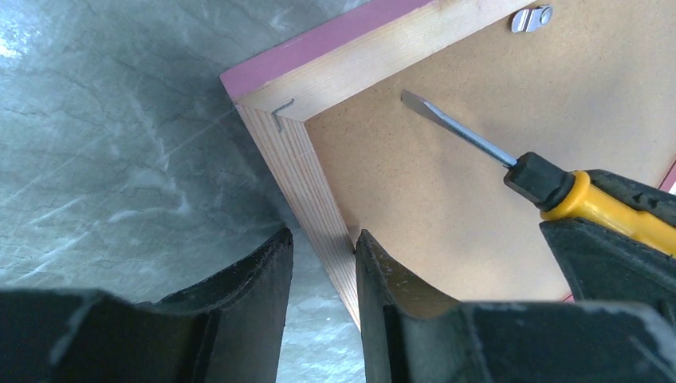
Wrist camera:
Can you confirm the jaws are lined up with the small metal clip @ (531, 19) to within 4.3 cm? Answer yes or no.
no
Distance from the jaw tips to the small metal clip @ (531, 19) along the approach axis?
2 in
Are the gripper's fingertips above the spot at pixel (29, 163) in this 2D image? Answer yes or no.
no
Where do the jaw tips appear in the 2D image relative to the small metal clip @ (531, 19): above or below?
below
